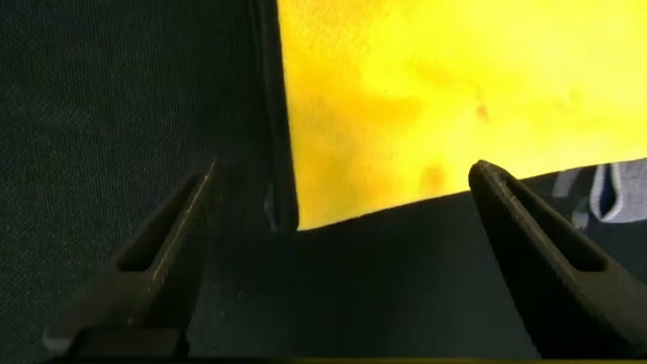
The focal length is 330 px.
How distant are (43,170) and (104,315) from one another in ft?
0.348

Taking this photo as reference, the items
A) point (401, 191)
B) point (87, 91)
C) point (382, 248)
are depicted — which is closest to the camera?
point (87, 91)

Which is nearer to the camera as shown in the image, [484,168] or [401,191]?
[484,168]

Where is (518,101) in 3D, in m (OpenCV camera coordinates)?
(0.117, -0.046, 0.188)

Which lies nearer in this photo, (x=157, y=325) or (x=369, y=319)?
(x=157, y=325)

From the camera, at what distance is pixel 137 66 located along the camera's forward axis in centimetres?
13.8

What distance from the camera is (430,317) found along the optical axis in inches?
8.73

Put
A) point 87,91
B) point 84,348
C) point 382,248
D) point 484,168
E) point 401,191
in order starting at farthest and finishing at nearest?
point 382,248
point 401,191
point 87,91
point 484,168
point 84,348

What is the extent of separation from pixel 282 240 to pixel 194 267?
8.3 centimetres

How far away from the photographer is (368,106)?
0.537 feet

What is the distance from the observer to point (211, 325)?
0.173 metres

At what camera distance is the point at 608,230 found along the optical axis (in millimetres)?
262

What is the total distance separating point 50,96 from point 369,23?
0.466ft

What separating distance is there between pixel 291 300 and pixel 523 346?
0.206 meters

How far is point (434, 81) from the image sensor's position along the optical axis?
0.170 metres

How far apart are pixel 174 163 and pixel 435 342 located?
20.8 cm

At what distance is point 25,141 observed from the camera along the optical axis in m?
0.131

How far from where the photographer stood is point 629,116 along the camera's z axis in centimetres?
21.8

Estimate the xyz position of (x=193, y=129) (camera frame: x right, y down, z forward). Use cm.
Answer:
(-5.7, -2.3, 15.0)

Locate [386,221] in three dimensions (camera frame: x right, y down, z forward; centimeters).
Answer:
(4.1, 2.5, 19.5)

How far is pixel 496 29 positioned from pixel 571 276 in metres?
0.154

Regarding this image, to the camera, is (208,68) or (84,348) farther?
(208,68)

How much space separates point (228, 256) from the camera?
6.63 inches
